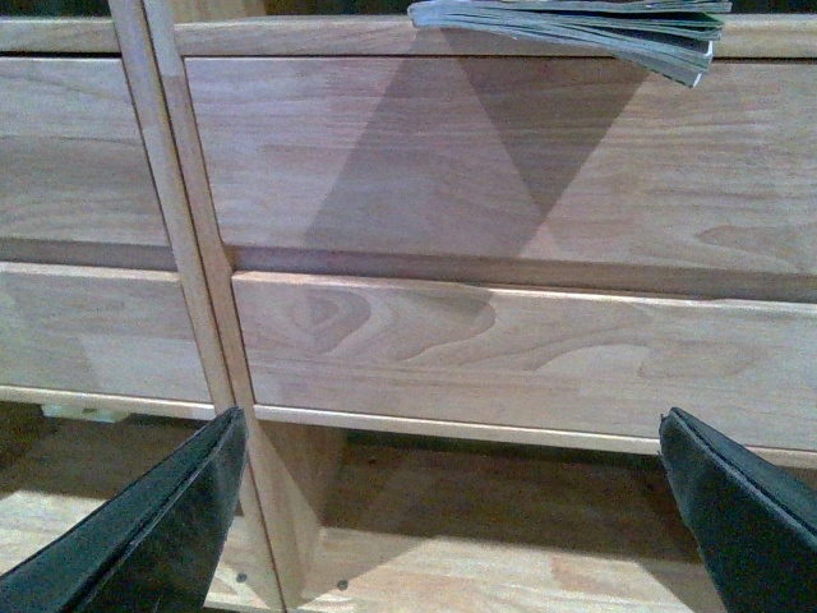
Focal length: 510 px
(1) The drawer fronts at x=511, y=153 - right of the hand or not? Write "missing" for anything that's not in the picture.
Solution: yep
